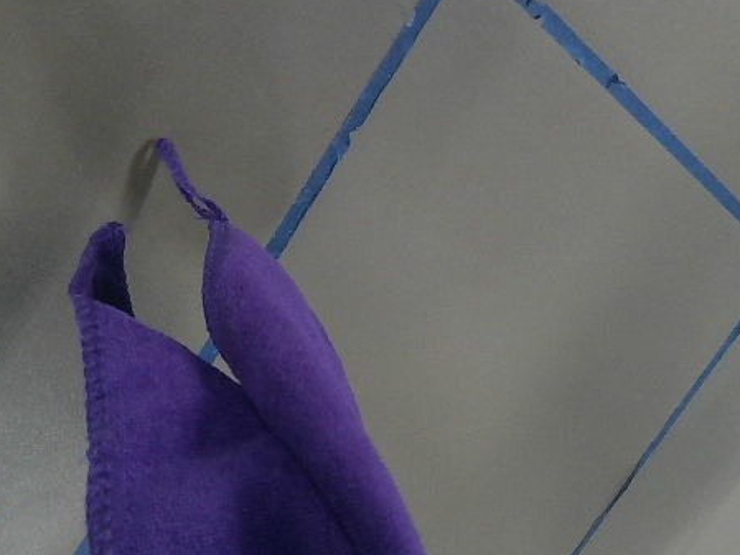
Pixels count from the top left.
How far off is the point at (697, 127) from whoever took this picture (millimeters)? approximately 483 millimeters
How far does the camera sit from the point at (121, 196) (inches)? approximately 13.0 inches
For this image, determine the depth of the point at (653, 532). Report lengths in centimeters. approximately 67.8 centimeters
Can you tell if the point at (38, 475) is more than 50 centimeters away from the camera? nope
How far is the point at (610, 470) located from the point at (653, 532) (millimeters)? approximately 125 millimeters
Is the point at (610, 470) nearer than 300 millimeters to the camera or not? nope
